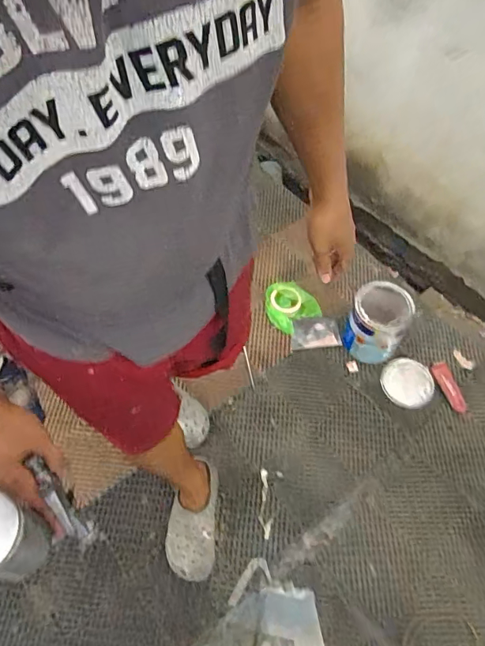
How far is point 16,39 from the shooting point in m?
0.219

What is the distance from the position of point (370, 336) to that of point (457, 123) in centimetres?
62.9

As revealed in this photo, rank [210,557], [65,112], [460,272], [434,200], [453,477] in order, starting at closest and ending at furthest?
[65,112] → [210,557] → [453,477] → [434,200] → [460,272]

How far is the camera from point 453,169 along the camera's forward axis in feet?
4.414

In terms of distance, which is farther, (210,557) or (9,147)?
(210,557)

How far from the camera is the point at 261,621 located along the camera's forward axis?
3.586 feet

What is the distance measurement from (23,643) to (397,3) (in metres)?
1.848

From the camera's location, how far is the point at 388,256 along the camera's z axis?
6.346 ft

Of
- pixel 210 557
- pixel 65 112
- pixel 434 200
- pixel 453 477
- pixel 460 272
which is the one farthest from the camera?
pixel 460 272

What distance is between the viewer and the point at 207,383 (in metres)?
1.425

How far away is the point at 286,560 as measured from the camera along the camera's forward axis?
1.166 meters

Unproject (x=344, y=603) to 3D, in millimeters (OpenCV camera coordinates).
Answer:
(246, 676, 1135)

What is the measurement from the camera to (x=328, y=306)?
5.078ft

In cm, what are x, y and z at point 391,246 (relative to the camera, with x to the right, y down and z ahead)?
(60.9, -31.2, 192.9)

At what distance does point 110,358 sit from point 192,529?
741 millimetres

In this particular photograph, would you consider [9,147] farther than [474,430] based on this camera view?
No

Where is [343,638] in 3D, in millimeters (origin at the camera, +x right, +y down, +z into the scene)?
(233, 729, 1089)

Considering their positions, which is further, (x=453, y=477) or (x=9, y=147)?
(x=453, y=477)

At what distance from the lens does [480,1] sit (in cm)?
113.0

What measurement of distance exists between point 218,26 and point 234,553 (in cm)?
118.8

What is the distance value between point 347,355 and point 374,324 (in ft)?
0.588

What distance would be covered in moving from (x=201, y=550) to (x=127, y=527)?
0.213 metres

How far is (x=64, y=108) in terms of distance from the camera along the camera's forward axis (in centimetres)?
25.9
